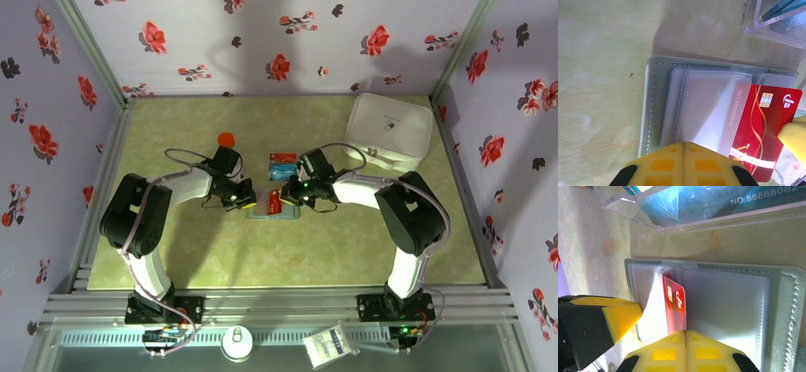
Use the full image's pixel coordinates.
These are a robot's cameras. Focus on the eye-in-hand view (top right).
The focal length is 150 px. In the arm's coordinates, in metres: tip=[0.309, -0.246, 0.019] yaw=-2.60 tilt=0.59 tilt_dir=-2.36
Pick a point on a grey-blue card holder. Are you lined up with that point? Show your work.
Grey-blue card holder: pixel (655, 97)
Spot straight below the gripper: (683, 140)
Gap right in the picture ≈ -0.016 m
Gap up in the picture ≈ 0.030 m
Picture right, in the arm's axes = (cos(yaw), sin(yaw)) = (cos(-2.60), sin(-2.60)) = (-0.857, -0.516)
Picture up, in the arm's axes = (-sin(yaw), cos(yaw)) = (0.516, -0.857)
Move = gap right × picture right + gap up × picture up = -0.016 × (-0.857, -0.516) + 0.030 × (0.516, -0.857) = (0.029, -0.017) m
Goal = tip + move = (0.309, -0.246) + (0.029, -0.017) = (0.338, -0.263) m
Distance to move = √(0.029² + (-0.017)²) = 0.034 m
Lined up (within 0.02 m)? 0.034 ≥ 0.02, so no
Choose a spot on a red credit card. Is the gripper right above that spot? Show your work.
Red credit card: pixel (763, 128)
Spot straight below the gripper: (683, 140)
Gap right in the picture ≈ 0.063 m
Gap up in the picture ≈ -0.005 m (measured in the arm's xy plane; from this camera angle, the point appears above the landing spot)
Picture right, in the arm's axes = (cos(yaw), sin(yaw)) = (cos(-2.60), sin(-2.60)) = (-0.857, -0.516)
Picture up, in the arm's axes = (-sin(yaw), cos(yaw)) = (0.516, -0.857)
Move = gap right × picture right + gap up × picture up = 0.063 × (-0.857, -0.516) + (-0.005) × (0.516, -0.857) = (-0.057, -0.028) m
Goal = tip + move = (0.309, -0.246) + (-0.057, -0.028) = (0.252, -0.274) m
Distance to move = √((-0.057)² + (-0.028)²) = 0.064 m
Lined up (within 0.02 m)? 0.064 ≥ 0.02, so no
